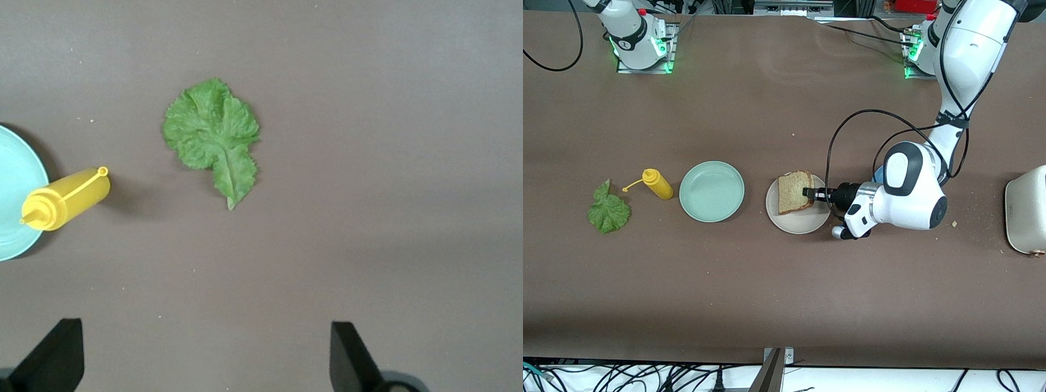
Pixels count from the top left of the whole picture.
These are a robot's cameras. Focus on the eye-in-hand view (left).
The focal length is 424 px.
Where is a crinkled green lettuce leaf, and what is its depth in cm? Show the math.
Pixel: (212, 140)
Opposite edges: (178, 97), (256, 175)
Size in pixels = √((256 - 178)² + (175 - 97)²) = 110 px
Physical size ≈ 14.4 cm
Distance = focal length · physical size / size in pixels = 424 · 14.4 / 110 = 55.5 cm
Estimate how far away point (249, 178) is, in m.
0.562
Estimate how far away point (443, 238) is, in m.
0.575
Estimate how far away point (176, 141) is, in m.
0.557
